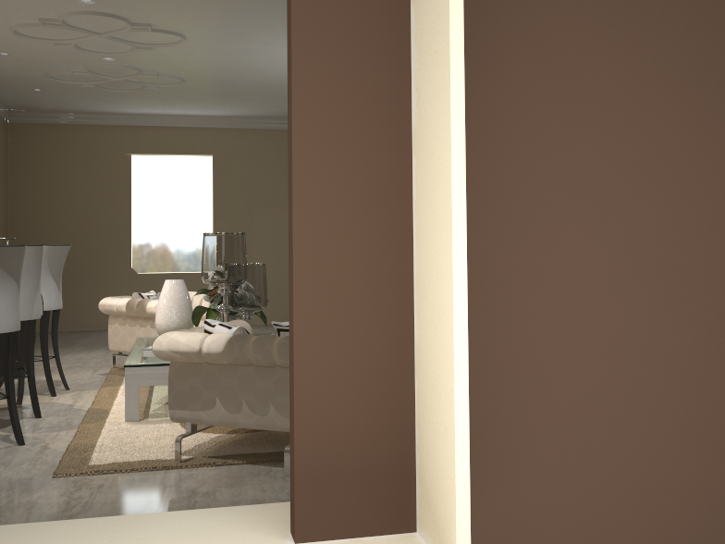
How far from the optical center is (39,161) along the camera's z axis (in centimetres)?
890

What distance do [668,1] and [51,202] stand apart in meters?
8.81

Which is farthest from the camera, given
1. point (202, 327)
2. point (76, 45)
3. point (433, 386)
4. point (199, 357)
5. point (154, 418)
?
point (76, 45)

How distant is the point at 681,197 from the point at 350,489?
0.53 metres

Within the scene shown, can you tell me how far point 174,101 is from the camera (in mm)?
8202

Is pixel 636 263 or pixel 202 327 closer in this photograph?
pixel 636 263

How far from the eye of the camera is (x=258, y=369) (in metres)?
3.46

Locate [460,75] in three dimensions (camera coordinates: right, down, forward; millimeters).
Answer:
(96, -192, 789)

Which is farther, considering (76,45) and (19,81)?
(19,81)

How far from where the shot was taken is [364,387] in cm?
92

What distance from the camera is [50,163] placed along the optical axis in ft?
29.3

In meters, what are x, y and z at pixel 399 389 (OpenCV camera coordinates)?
(0.04, 0.13, 0.93)

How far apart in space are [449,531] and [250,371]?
2.71 meters

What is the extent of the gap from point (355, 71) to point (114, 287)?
8661 millimetres

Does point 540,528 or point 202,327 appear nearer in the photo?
point 540,528

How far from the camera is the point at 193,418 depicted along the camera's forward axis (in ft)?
11.8

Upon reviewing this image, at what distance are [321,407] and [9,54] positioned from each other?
20.0 ft

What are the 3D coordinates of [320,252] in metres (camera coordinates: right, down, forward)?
(-0.05, -0.02, 0.91)

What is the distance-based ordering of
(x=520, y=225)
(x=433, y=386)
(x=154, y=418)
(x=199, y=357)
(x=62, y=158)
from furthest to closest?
(x=62, y=158) > (x=154, y=418) > (x=199, y=357) > (x=520, y=225) > (x=433, y=386)

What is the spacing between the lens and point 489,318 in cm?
95

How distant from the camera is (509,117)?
0.95 metres

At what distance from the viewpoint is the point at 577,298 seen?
98 centimetres

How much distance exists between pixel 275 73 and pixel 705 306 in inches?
244
